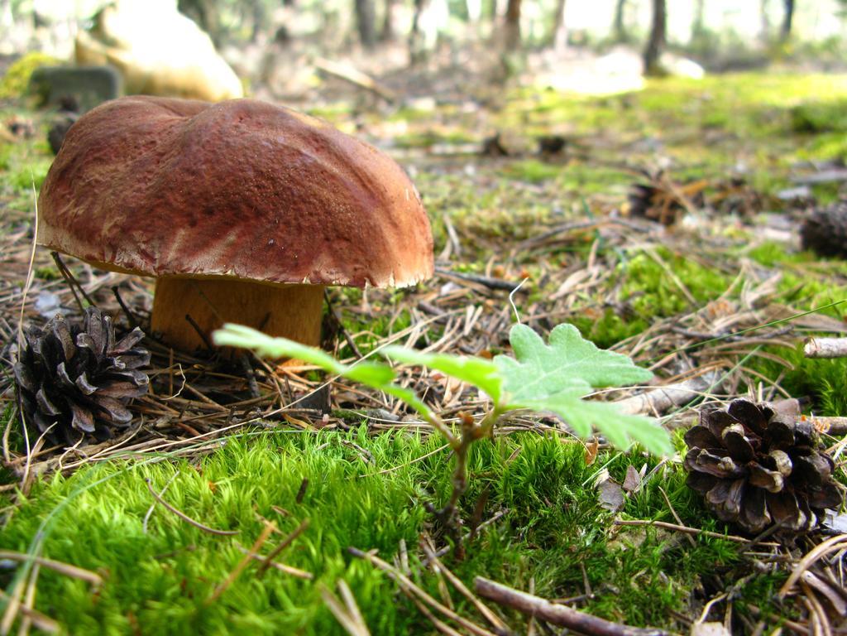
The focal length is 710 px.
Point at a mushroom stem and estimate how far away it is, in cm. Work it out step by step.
Location: (234, 307)
Edge pixels: (154, 309), (322, 309)
Size in pixels = 322 - 154 = 168 px
Actual size ≈ 5.9 cm
Depth = focal length * actual size / size in pixels = 710 * 5.9 / 168 = 24.9 cm
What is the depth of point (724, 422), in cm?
20.1
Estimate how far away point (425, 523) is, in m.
0.177
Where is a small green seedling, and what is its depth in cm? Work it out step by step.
Location: (498, 382)
Edge pixels: (217, 341), (657, 422)
Size in pixels = sqrt((657 - 217)^2 + (422 - 341)^2) = 447 px
Actual size ≈ 10.0 cm
Depth = focal length * actual size / size in pixels = 710 * 10.0 / 447 = 15.9 cm
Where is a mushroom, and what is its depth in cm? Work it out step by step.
Location: (232, 211)
Edge pixels: (45, 184), (431, 245)
Size in pixels = sqrt((431 - 45)^2 + (245 - 184)^2) = 391 px
Actual size ≈ 11.7 cm
Depth = focal length * actual size / size in pixels = 710 * 11.7 / 391 = 21.2 cm
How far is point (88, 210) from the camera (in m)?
0.207
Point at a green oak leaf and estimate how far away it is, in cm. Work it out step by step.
Location: (571, 383)
Edge pixels: (509, 340), (670, 444)
Size in pixels = sqrt((670 - 509)^2 + (444 - 340)^2) = 192 px
Actual size ≈ 4.4 cm
Depth = focal length * actual size / size in pixels = 710 * 4.4 / 192 = 16.3 cm
